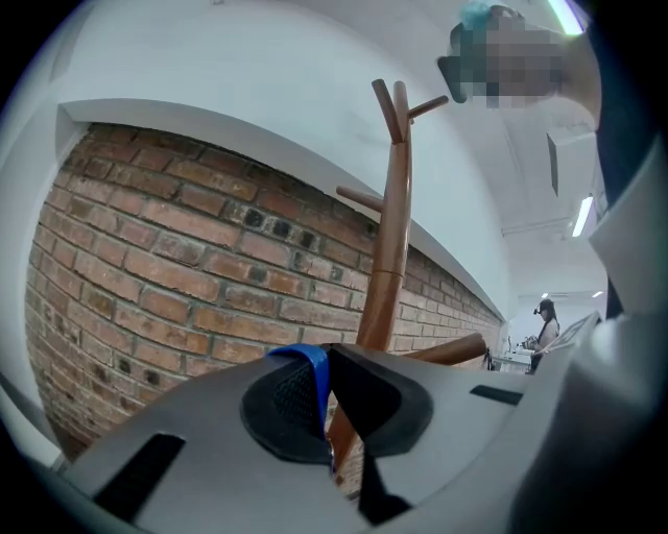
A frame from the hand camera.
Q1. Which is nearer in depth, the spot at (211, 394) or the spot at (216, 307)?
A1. The nearer one is the spot at (211, 394).

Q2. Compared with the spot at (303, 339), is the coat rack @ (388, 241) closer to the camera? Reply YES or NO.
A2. YES.

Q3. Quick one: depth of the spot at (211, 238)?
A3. Somewhere near 10.9 inches.

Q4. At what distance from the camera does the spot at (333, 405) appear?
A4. Somewhere near 14.7 inches.

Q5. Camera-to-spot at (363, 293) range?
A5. Close to 18.0 inches.

